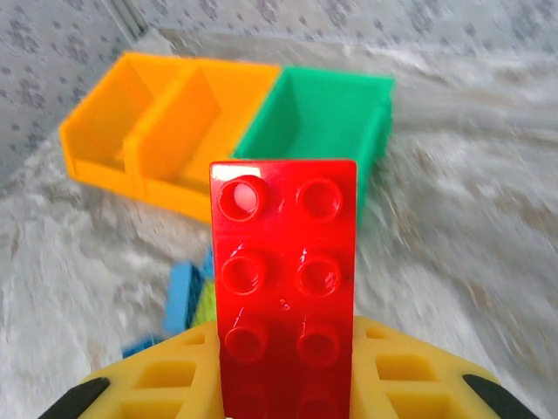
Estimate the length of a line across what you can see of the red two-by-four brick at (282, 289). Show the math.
True size: about 2.8 cm
Endpoints: (216, 289), (353, 289)
Apparent size = 353 - 216 = 137 px
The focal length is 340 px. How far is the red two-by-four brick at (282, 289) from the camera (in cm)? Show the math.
Distance = focal length * true size / apparent size = 340 * 2.8 / 137 = 6.9 cm
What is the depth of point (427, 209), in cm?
33.1
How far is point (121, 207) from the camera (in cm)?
42.6
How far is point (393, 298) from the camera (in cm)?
29.7
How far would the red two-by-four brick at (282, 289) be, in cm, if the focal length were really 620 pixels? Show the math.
Distance = focal length * true size / apparent size = 620 * 2.8 / 137 = 12.7 cm
